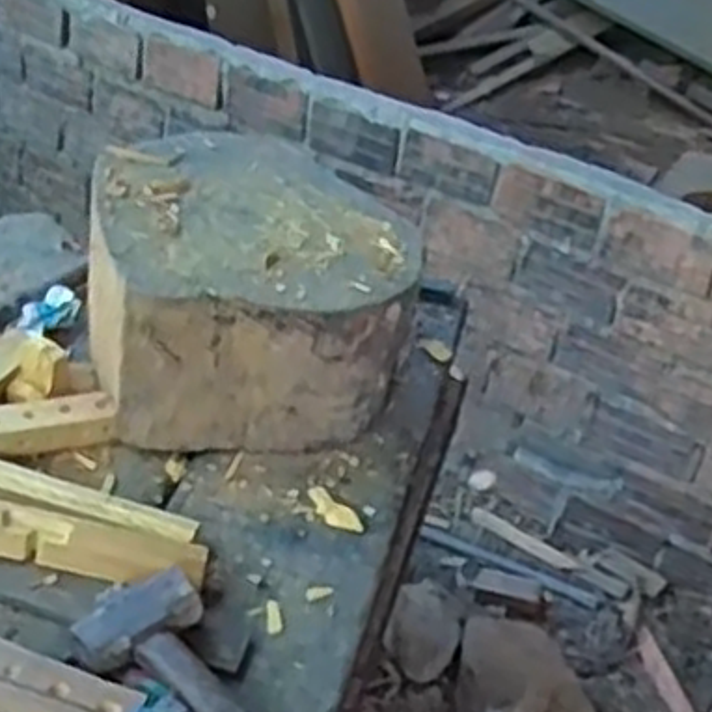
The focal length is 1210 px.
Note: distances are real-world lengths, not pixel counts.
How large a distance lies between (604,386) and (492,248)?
29.8cm

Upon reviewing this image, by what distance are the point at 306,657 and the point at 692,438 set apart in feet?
3.562

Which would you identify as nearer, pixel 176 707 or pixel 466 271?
pixel 176 707

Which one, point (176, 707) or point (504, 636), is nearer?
point (176, 707)

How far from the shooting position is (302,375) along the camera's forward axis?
130.5cm

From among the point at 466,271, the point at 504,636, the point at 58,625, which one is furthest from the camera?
the point at 466,271

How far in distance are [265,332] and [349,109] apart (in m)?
0.952

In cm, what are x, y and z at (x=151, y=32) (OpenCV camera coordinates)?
(-38.6, -61.3, 224.0)

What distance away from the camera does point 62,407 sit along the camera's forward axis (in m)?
1.349

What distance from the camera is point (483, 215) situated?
2.043 metres

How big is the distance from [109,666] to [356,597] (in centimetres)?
26.4

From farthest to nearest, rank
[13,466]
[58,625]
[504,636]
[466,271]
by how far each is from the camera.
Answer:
[466,271]
[504,636]
[13,466]
[58,625]

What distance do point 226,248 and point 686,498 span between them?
3.603ft

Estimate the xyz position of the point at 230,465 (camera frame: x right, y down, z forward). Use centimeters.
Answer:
(-14.1, 12.2, 135.5)

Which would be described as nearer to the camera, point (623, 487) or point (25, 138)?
point (623, 487)

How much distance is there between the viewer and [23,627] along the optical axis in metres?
1.147

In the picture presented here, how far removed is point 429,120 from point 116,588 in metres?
1.155

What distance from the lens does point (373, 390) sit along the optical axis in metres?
1.392

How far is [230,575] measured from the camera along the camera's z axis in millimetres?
1218

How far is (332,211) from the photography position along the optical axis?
144.1 cm

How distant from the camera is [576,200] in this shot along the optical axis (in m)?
1.949

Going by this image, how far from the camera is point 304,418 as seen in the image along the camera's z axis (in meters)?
1.336

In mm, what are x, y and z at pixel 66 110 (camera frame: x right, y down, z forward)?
(-609, -516, 2480)
